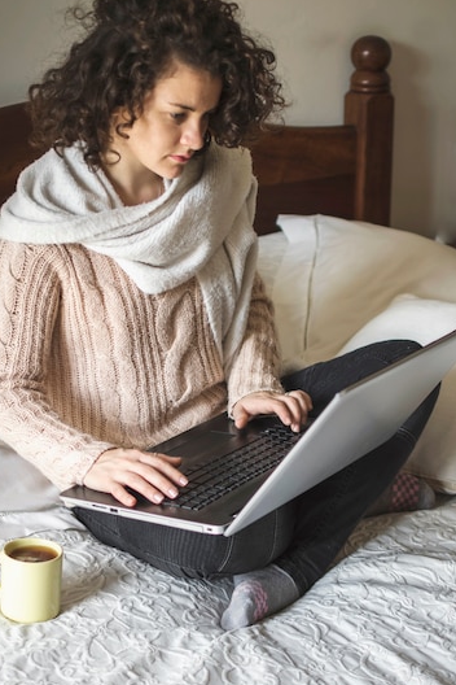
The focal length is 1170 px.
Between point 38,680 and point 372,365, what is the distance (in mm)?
742

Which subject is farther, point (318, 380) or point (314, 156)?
point (314, 156)

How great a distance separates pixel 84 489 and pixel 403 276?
3.41 ft

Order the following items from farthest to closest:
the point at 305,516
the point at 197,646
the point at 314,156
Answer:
the point at 314,156 > the point at 305,516 > the point at 197,646

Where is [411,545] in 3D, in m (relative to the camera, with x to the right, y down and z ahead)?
(0.25, 0.27, 1.59)

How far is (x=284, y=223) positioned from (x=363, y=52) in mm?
474

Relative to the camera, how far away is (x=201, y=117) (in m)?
1.55

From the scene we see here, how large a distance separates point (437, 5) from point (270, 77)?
4.07ft

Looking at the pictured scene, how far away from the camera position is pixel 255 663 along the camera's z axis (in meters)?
1.26

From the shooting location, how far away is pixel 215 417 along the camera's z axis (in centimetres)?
168

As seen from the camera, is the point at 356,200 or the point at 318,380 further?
the point at 356,200

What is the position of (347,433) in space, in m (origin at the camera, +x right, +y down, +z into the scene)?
(0.13, 0.10, 1.32)

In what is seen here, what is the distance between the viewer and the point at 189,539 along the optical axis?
1436 mm

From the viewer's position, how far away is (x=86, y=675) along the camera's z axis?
1.21 m

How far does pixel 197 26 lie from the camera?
1.53 meters

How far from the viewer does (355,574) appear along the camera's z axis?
58.7 inches

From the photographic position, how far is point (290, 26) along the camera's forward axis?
2518 millimetres

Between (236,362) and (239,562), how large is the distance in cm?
39

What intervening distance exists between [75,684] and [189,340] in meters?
0.61

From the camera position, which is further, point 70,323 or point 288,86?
point 288,86

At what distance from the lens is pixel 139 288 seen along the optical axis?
162cm

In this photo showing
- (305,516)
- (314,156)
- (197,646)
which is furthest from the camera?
(314,156)

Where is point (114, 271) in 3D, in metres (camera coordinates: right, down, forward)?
(-0.16, -0.10, 1.61)
